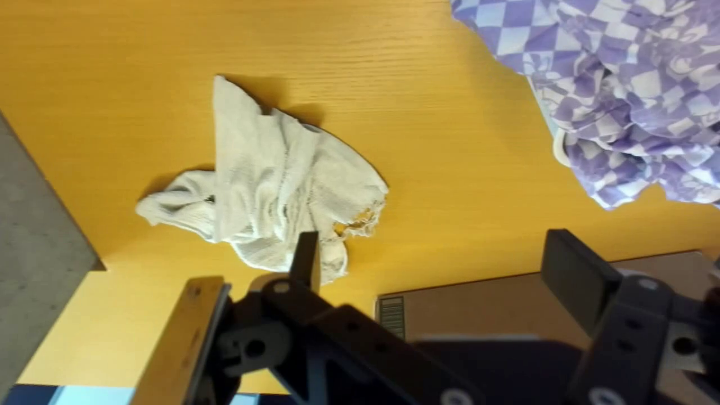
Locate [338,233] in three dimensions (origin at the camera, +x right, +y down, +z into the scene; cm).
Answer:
(-3.0, 4.3, 57.6)

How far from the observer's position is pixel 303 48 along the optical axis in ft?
1.312

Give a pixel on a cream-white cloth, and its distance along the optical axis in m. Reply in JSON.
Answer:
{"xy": [270, 185], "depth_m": 0.481}

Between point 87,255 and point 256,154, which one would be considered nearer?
point 256,154

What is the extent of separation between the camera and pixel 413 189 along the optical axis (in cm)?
51.8

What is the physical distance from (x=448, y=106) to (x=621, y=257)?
14.22 inches

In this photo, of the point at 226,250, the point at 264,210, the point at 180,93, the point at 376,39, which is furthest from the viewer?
the point at 226,250

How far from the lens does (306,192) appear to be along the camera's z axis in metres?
0.508

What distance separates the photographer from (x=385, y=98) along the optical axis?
0.433 m

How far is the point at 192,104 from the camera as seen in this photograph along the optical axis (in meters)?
0.448

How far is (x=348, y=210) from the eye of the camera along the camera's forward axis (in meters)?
0.534

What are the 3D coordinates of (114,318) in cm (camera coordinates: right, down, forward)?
(-44.9, 21.2, 75.7)

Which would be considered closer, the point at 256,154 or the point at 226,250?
the point at 256,154

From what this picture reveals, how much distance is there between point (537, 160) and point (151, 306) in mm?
663

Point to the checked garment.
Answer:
(629, 84)

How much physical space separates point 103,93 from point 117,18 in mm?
91

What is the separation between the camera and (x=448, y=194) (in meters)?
0.520

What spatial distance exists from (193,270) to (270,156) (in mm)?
294

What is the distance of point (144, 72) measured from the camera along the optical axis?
1.399ft
